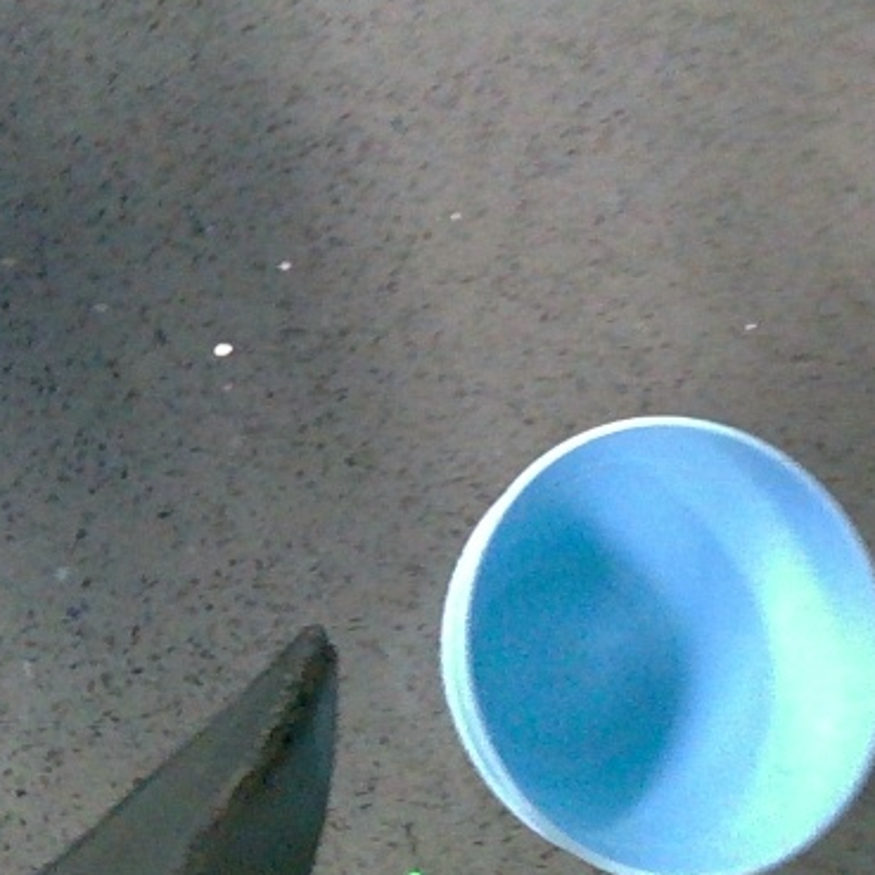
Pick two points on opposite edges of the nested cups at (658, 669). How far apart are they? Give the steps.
Actual span ~ 8.0 cm
Edges: (531, 829), (811, 479)
Span in the image = sqrt((811 - 531)**2 + (829 - 479)**2) = 448 px
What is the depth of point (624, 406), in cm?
27.0
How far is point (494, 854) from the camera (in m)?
0.229
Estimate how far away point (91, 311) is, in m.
0.240
